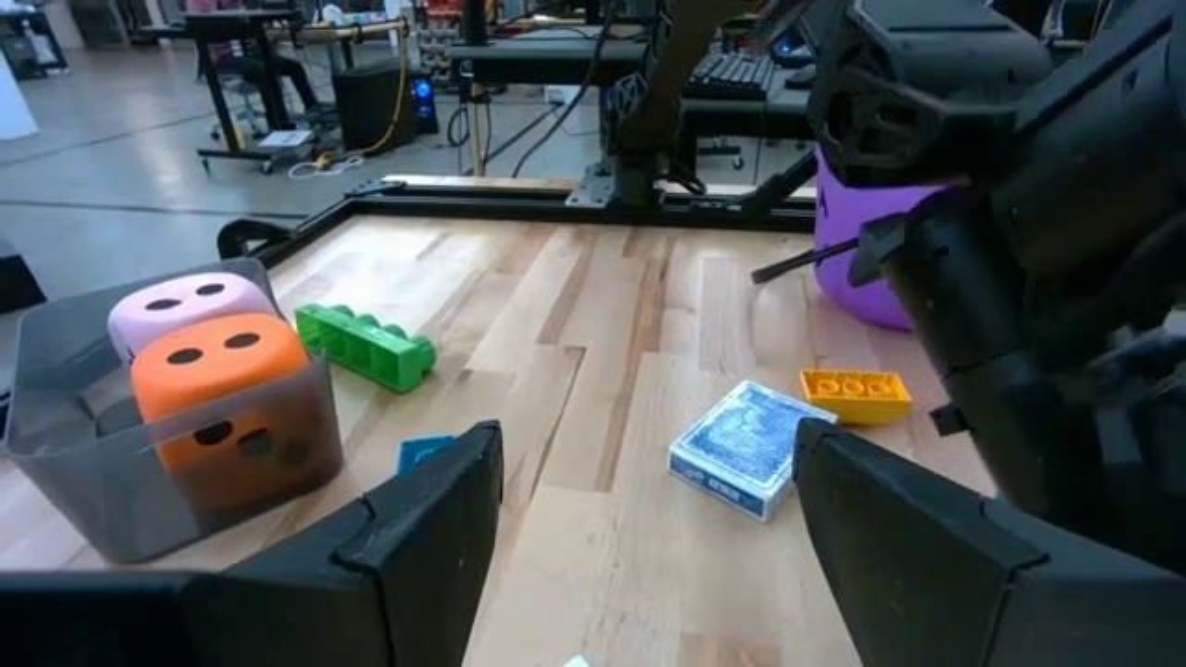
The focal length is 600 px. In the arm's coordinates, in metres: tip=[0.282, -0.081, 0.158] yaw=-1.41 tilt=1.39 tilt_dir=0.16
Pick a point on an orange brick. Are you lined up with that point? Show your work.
Orange brick: at (853, 388)
Spot straight below the gripper: below the picture
Offset right in the picture ≈ 0.154 m
Offset up in the picture ≈ 0.237 m
Picture right, in the arm's axes = (cos(yaw), sin(yaw)) = (cos(-1.41), sin(-1.41)) = (0.160, -0.987)
Picture up, in the arm's axes = (-sin(yaw), cos(yaw)) = (0.987, 0.160)
Move = offset right · picture right + offset up · picture up = 0.154 · (0.160, -0.987) + 0.237 · (0.987, 0.160) = (0.259, -0.114) m
Target = tip + move = (0.282, -0.081) + (0.259, -0.114) = (0.541, -0.195) m
Length of the move = √(0.259² + (-0.114)²) = 0.283 m
Lined up (within 0.02 m)? 0.283 ≥ 0.02, so no
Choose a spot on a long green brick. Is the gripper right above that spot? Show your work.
Long green brick: at (364, 347)
Spot straight below the gripper: below the picture
Offset right in the picture ≈ -0.183 m
Offset up in the picture ≈ 0.289 m
Picture right, in the arm's axes = (cos(yaw), sin(yaw)) = (cos(-1.41), sin(-1.41)) = (0.160, -0.987)
Picture up, in the arm's axes = (-sin(yaw), cos(yaw)) = (0.987, 0.160)
Move = offset right · picture right + offset up · picture up = -0.183 · (0.160, -0.987) + 0.289 · (0.987, 0.160) = (0.256, 0.227) m
Target = tip + move = (0.282, -0.081) + (0.256, 0.227) = (0.538, 0.146) m
Length of the move = √(0.256² + 0.227²) = 0.342 m
Lined up (within 0.02 m)? 0.342 ≥ 0.02, so no
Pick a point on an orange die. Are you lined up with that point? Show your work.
Orange die: at (221, 378)
Spot straight below the gripper: below the picture
Offset right in the picture ≈ -0.202 m
Offset up in the picture ≈ 0.165 m
Picture right, in the arm's axes = (cos(yaw), sin(yaw)) = (cos(-1.41), sin(-1.41)) = (0.160, -0.987)
Picture up, in the arm's axes = (-sin(yaw), cos(yaw)) = (0.987, 0.160)
Move = offset right · picture right + offset up · picture up = -0.202 · (0.160, -0.987) + 0.165 · (0.987, 0.160) = (0.131, 0.226) m
Target = tip + move = (0.282, -0.081) + (0.131, 0.226) = (0.413, 0.145) m
Length of the move = √(0.131² + 0.226²) = 0.261 m
Lined up (within 0.02 m)? 0.261 ≥ 0.02, so no
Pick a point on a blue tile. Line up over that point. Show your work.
Blue tile: at (744, 445)
Spot straight below the gripper: below the picture
Offset right in the picture ≈ 0.073 m
Offset up in the picture ≈ 0.186 m
Picture right, in the arm's axes = (cos(yaw), sin(yaw)) = (cos(-1.41), sin(-1.41)) = (0.160, -0.987)
Picture up, in the arm's axes = (-sin(yaw), cos(yaw)) = (0.987, 0.160)
Move = offset right · picture right + offset up · picture up = 0.073 · (0.160, -0.987) + 0.186 · (0.987, 0.160) = (0.195, -0.042) m
Target = tip + move = (0.282, -0.081) + (0.195, -0.042) = (0.477, -0.123) m
Length of the move = √(0.195² + (-0.042)²) = 0.199 m
Lined up before the move (within 0.02 m)? 0.199 ≥ 0.02, so no
